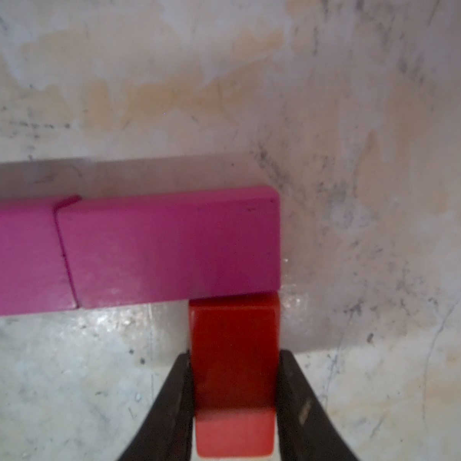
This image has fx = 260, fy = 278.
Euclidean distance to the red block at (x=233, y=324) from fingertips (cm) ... 2.6
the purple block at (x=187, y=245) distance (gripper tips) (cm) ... 5.2
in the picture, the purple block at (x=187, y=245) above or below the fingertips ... above
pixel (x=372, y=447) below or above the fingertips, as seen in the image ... below
